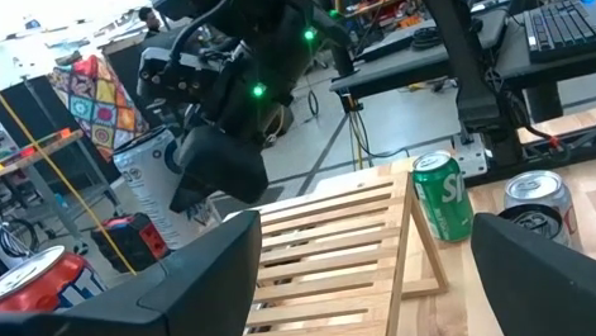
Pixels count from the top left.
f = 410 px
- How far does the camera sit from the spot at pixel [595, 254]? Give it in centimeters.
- 44.6 cm.
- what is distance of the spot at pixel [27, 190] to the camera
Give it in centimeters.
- 405.6 cm.
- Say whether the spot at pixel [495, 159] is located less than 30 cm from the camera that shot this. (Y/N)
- N.
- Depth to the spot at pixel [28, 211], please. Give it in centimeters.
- 405.8 cm.
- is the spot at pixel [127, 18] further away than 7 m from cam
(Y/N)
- N.
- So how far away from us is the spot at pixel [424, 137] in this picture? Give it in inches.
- 115.8 in.
